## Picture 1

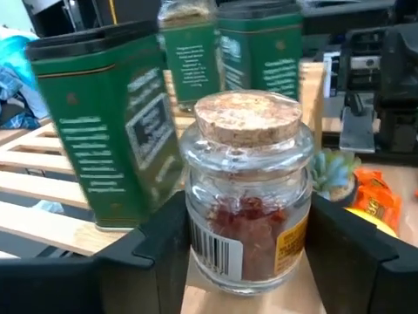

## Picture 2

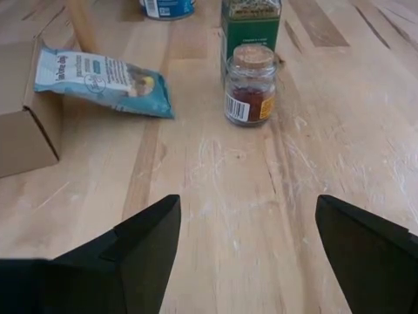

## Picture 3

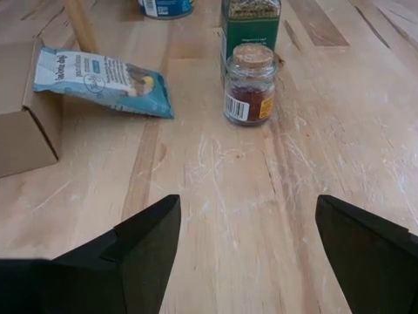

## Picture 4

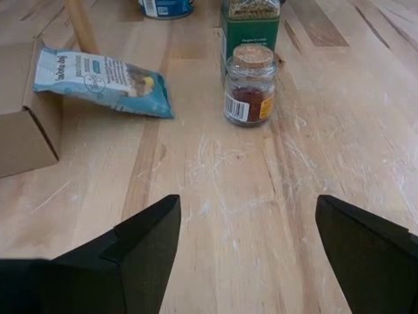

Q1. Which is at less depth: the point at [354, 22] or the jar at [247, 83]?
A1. the jar at [247, 83]

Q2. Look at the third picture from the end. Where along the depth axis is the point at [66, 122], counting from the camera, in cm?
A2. 25.2 cm

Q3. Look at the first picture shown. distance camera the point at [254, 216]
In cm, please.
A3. 7.6 cm

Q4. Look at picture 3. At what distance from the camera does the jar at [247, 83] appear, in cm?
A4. 21.4 cm

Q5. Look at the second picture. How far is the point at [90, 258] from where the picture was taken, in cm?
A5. 6.1 cm

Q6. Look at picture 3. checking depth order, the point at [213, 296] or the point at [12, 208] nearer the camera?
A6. the point at [213, 296]

